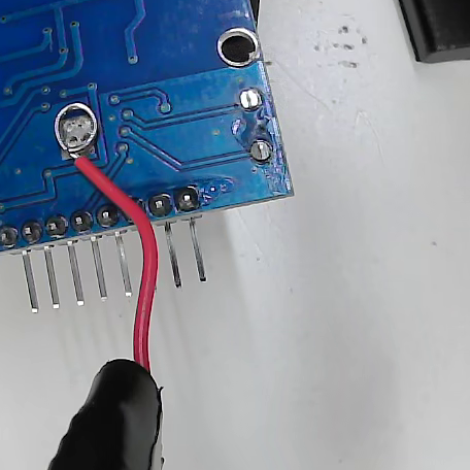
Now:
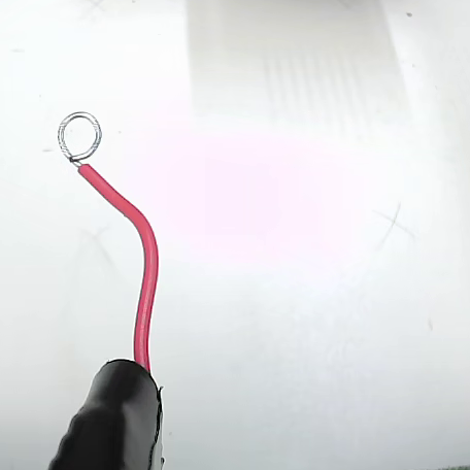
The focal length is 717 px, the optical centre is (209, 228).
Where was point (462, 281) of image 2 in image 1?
out of view
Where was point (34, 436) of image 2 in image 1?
out of view
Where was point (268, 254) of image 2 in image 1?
out of view
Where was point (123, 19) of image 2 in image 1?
out of view
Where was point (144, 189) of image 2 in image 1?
out of view
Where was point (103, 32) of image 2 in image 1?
out of view
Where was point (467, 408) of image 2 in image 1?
out of view
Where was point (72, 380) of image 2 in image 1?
out of view
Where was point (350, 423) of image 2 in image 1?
out of view
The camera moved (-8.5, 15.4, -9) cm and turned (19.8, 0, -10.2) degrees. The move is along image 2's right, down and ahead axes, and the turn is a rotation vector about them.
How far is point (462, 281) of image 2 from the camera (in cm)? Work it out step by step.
In image 1: out of view, so can't triangulate
Depth by eye ≈ 24.9 cm
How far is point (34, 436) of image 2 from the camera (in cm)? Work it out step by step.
In image 1: out of view, so can't triangulate
Depth by eye ≈ 22.7 cm
